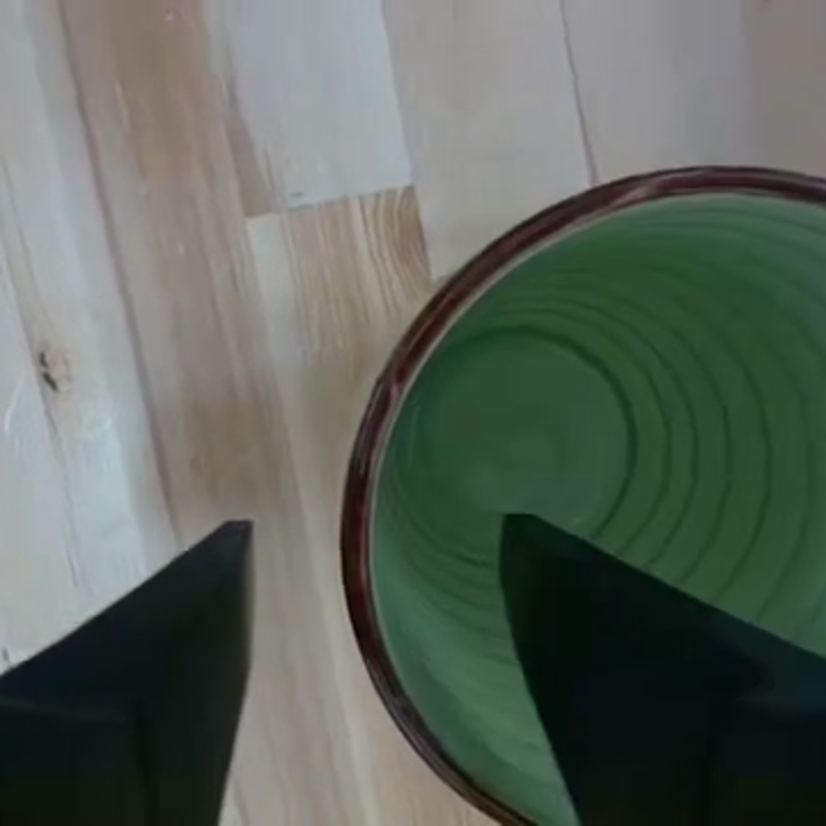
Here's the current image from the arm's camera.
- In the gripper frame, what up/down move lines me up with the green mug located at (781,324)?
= up by 0.031 m
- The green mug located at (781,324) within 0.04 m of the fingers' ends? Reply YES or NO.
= NO
